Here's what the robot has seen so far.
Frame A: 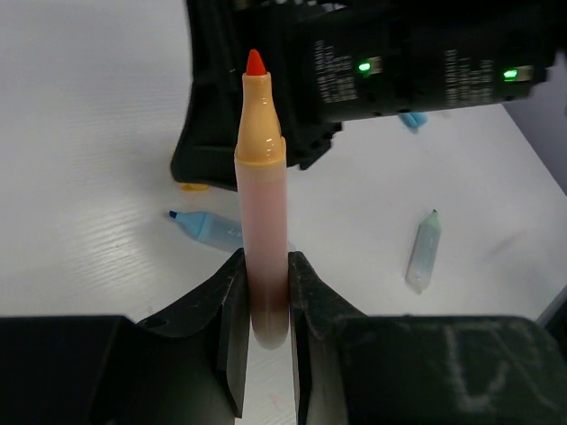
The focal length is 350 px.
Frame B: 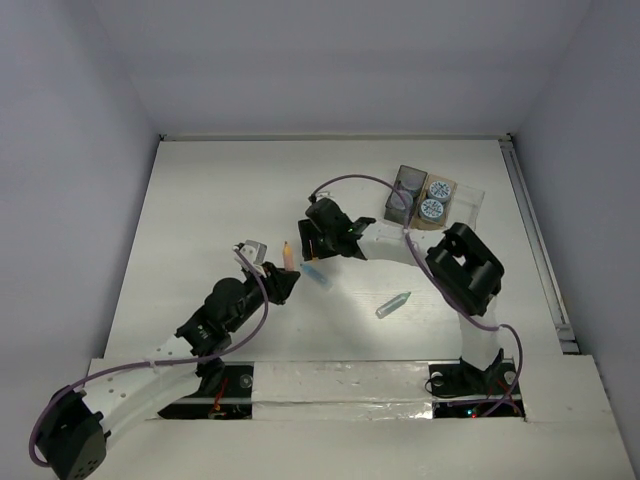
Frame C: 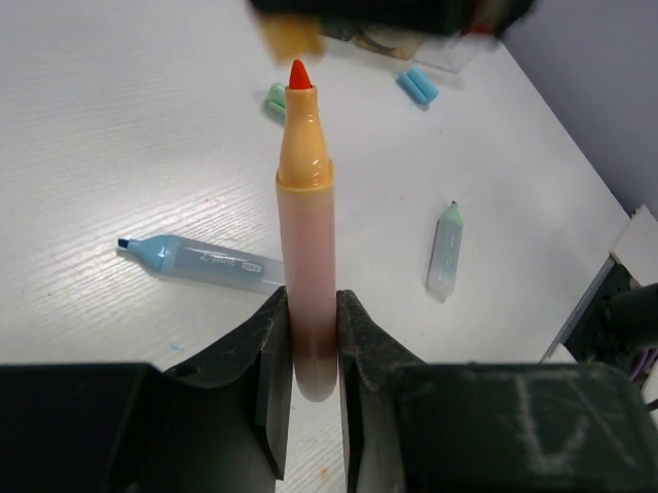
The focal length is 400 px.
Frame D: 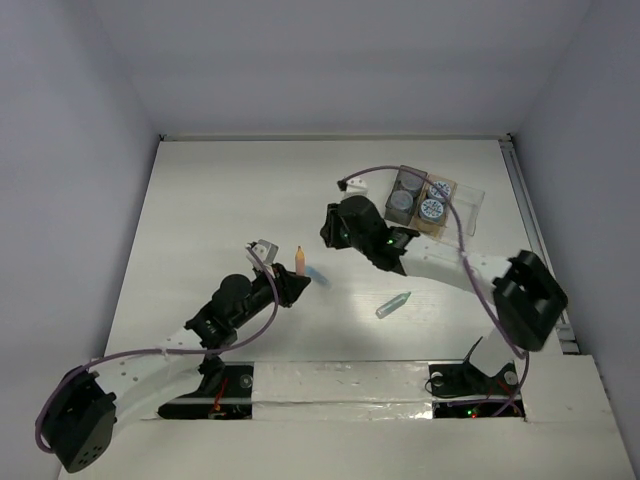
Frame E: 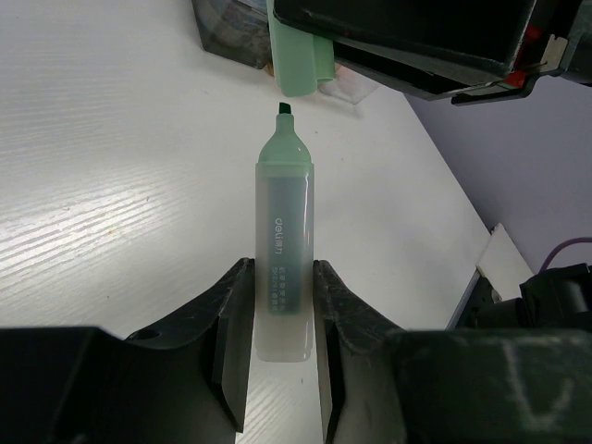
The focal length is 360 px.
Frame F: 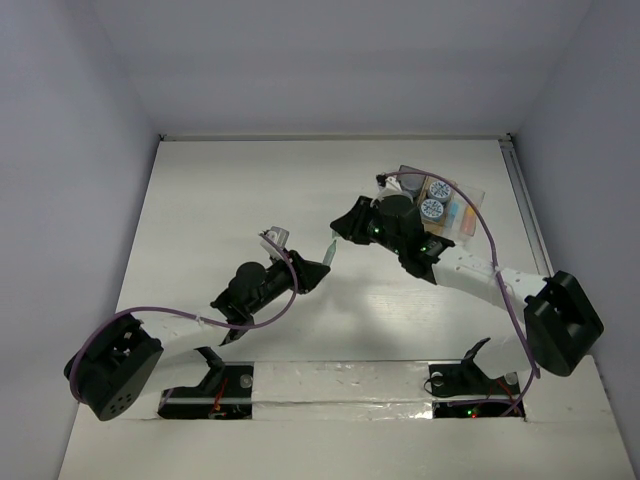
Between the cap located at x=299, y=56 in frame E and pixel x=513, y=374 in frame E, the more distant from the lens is the cap located at x=299, y=56 in frame E.
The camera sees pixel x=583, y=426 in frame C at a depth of 32 mm.
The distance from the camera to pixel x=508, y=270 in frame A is 426 mm.
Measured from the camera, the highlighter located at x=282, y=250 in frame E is 138 mm away.
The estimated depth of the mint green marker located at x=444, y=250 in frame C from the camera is 350 mm.
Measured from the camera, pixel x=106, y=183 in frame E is 240 mm away.
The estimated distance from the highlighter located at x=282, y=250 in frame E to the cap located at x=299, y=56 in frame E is 72 mm.
